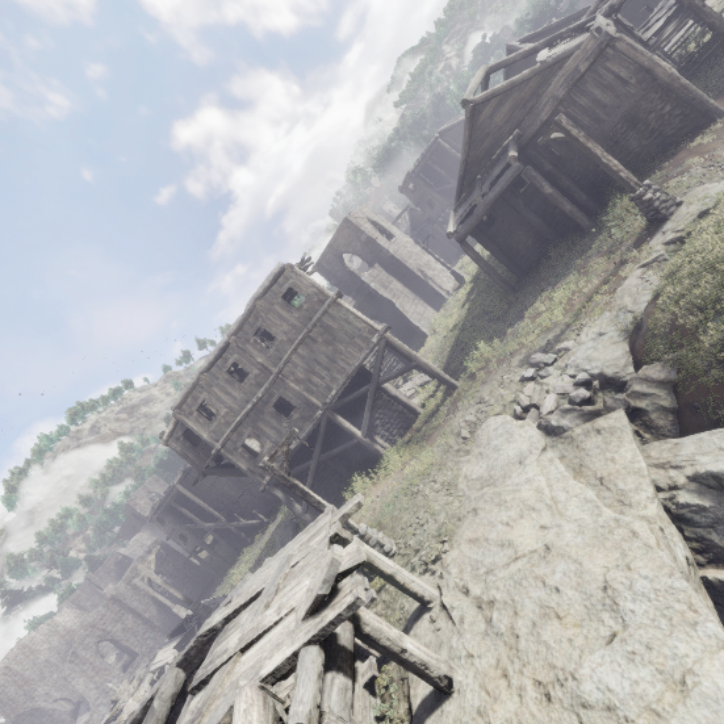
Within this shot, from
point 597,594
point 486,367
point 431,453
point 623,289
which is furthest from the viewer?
point 486,367

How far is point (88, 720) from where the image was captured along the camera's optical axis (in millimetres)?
36241

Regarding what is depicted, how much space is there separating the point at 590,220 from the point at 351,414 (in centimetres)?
1443

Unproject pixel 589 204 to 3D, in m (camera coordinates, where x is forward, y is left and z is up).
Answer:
(19.84, -10.62, 7.38)

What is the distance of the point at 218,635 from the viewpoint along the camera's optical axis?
7.67m

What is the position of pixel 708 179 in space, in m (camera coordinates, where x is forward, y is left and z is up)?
(14.03, -11.43, 6.02)

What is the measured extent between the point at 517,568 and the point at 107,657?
67283 mm

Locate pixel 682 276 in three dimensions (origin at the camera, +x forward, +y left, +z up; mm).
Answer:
(10481, -7916, 2110)

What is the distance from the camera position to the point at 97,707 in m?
37.3

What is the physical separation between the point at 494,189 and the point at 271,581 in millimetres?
18627

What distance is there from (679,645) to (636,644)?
1.62 ft

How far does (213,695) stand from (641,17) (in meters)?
50.2

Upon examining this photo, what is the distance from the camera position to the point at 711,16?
60.7 feet

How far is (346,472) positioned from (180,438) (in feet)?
29.5

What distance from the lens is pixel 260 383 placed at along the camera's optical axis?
2014 cm

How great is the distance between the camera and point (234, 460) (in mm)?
20039

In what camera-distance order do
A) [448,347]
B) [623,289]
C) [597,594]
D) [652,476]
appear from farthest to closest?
[448,347], [623,289], [652,476], [597,594]

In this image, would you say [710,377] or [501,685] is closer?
[501,685]

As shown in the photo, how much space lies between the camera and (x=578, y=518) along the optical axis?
26.1 feet

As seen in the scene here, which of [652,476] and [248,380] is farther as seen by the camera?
[248,380]

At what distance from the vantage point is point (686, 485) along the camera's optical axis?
24.9 ft

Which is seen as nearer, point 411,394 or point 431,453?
point 431,453

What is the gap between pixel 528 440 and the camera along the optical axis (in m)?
11.4
